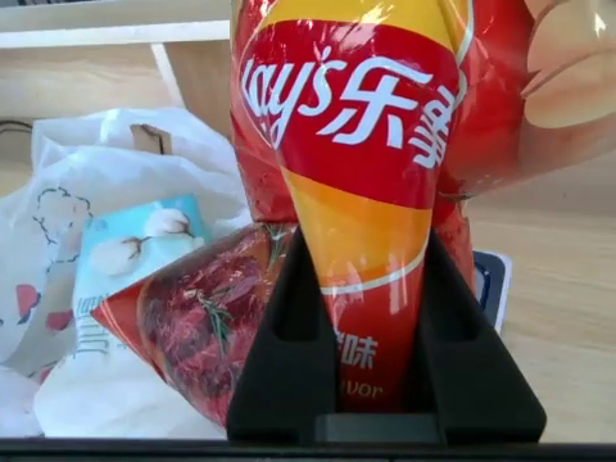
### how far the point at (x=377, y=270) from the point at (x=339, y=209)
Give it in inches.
0.5

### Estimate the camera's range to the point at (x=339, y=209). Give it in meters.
0.074

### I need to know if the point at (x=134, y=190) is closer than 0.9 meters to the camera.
yes

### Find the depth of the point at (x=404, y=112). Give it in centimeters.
7.1

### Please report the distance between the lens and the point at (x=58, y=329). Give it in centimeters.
36.5

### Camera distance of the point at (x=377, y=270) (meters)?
0.074

